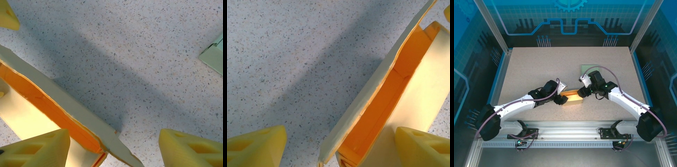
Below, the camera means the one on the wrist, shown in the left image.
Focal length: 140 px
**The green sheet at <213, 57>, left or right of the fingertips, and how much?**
Maybe 0.151m to the right.

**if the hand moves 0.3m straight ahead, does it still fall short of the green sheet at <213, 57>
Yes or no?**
no

